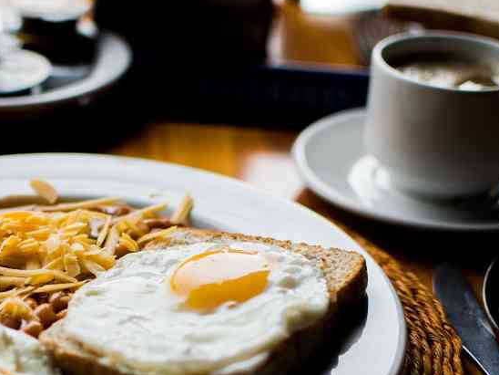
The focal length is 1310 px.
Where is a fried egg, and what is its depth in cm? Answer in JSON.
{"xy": [195, 307], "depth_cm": 51.9}
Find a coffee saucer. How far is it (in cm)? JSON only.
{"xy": [486, 211], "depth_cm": 64.9}
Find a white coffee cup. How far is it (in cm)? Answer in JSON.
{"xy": [446, 118], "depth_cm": 62.2}
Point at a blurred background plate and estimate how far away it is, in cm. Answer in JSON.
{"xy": [23, 103], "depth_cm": 68.6}
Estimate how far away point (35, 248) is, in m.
0.567
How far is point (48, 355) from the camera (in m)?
0.509
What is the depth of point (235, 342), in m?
0.498
